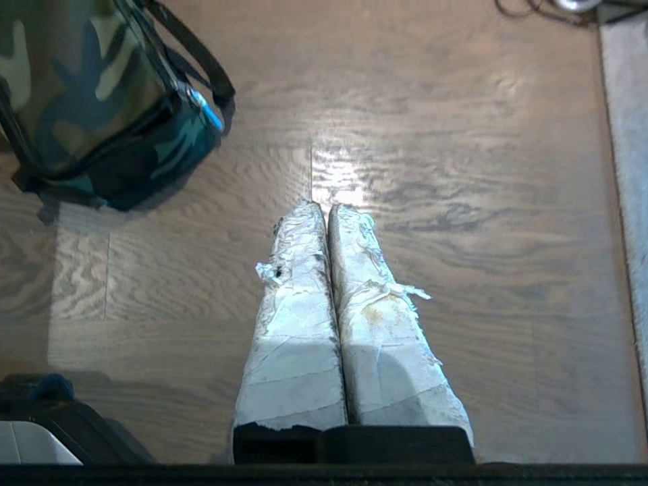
> Find the depth of point x=147, y=349. No need to be exact. Say it as you would aloud.
Sixty centimetres.
> Okay, point x=154, y=439 versus point x=356, y=110: which one's closer to the camera?
Point x=154, y=439.
> Find the distance between point x=482, y=158 and the camera. No need to be exact. Say it as you would aloud.
Sixty-seven centimetres.
